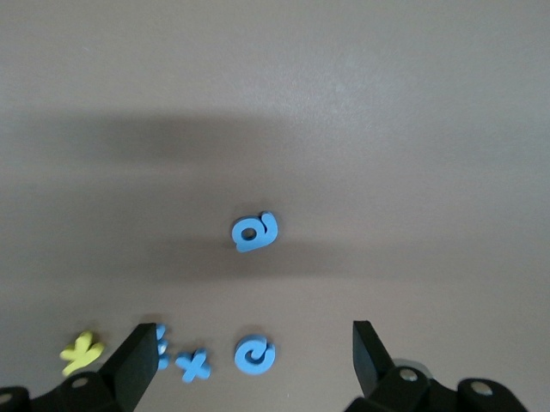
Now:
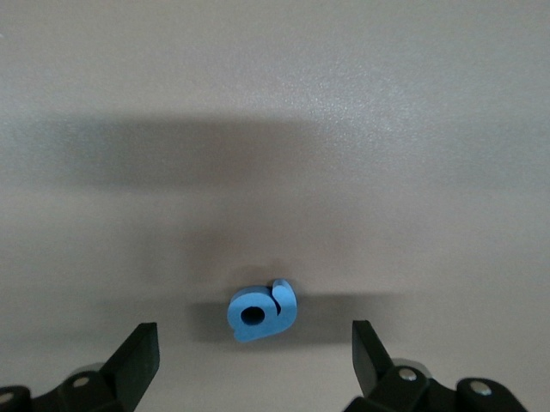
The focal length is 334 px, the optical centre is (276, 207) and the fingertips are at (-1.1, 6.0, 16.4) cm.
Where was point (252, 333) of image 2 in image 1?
[248, 246]
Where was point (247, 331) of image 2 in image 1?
[246, 244]
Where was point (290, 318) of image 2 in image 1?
[273, 235]
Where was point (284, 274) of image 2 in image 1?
[270, 208]
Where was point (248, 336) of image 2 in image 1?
[246, 248]
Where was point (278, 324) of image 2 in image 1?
[265, 240]
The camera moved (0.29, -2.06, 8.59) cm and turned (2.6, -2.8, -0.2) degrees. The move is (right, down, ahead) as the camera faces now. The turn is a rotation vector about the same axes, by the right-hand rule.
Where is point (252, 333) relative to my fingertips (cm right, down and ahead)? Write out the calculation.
Same point in image 1: (248, 246)
Lens distortion: small
Without the rotation = (248, 246) rotated by (-2.6, 2.8, 0.2) degrees = (264, 261)
Shift in y = 261 - 333 = -72 px
Pixels from centre = 261 - 207 = 54 px
Depth = (focal length * move down - pixels from centre * move ahead) / shift = (334 * (-2.06) - 54 * 8.59) / (-72) = (-688.04 - 463.86) / (-72) = -1151.9 / (-72) = 16.0 cm
Right of the camera = (x - centre x) * depth / focal length = (252 - 276) * 16.0 / 334 = -1.1 cm
Down from the camera = (y - centre y) * depth / focal length = (333 - 207) * 16.0 / 334 = 6.0 cm
From the fingertips = (right, down, depth) - fingertips = (-1.1, 6.0, 16.0) - (-1.1, 6.0, 16.4) = (0.0, 0.0, -0.4) cm
Between the fingers? yes
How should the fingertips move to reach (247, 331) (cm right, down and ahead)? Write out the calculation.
Same point in image 1: (246, 244)
Lens distortion: small
Without the rotation = (246, 244) rotated by (-2.6, 2.8, 0.2) degrees = (262, 259)
Shift in y = 259 - 331 = -72 px
Pixels from centre = 259 - 207 = 52 px
Depth = (focal length * move down - pixels from centre * move ahead) / shift = (334 * (-2.06) - 52 * 8.59) / (-72) = (-688.04 - 446.68) / (-72) = -1134.72 / (-72) = 15.8 cm
Right of the camera = (x - centre x) * depth / focal length = (247 - 276) * 15.8 / 334 = -1.4 cm
Down from the camera = (y - centre y) * depth / focal length = (331 - 207) * 15.8 / 334 = 5.9 cm
From the fingertips = (right, down, depth) - fingertips = (-1.4, 5.9, 15.8) - (-1.1, 6.0, 16.4) = (-0.3, -0.1, -0.6) cm
Between the fingers? yes
